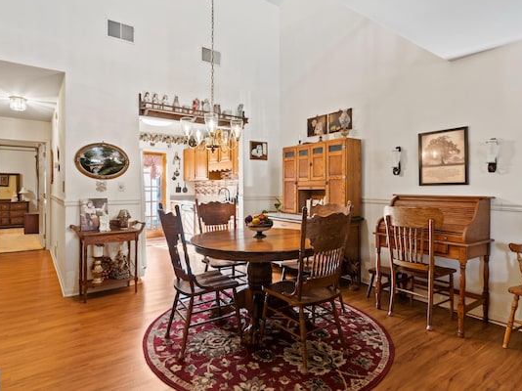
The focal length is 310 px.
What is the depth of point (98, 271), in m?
3.682
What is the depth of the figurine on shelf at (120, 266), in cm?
394.9
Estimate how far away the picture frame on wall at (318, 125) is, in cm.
471.1
